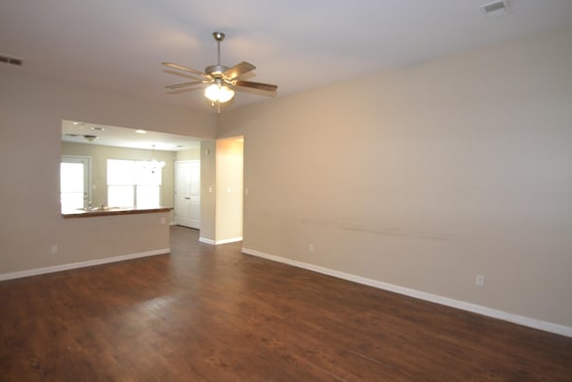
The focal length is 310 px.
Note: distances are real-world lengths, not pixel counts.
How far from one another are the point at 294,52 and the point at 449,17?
5.09ft

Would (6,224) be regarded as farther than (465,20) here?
Yes

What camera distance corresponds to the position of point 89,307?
337cm

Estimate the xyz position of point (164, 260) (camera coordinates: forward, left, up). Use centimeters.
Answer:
(535, 213, -122)

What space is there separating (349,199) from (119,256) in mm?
4019

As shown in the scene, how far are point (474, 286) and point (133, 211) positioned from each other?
17.4 feet

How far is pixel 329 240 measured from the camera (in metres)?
4.70

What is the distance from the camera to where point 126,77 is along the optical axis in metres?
4.33

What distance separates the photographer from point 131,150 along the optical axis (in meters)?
8.96

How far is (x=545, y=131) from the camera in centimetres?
296

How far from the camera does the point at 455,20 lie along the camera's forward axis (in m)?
2.77

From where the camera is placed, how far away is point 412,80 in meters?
3.80

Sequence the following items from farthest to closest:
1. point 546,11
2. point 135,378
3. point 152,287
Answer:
1. point 152,287
2. point 546,11
3. point 135,378

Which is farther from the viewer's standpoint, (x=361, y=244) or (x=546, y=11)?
(x=361, y=244)

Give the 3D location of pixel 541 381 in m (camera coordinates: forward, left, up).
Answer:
(2.22, -1.86, -1.38)

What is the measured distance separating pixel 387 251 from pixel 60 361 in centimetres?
355

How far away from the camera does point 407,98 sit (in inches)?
151

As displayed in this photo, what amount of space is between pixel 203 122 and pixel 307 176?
9.08 feet

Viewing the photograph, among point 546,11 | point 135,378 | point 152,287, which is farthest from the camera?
point 152,287

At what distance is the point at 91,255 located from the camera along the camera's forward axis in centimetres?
499

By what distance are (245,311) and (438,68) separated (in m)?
3.56

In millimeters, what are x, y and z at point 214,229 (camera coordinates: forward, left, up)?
(6657, 1561, -828)

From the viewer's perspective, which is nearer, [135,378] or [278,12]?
[135,378]
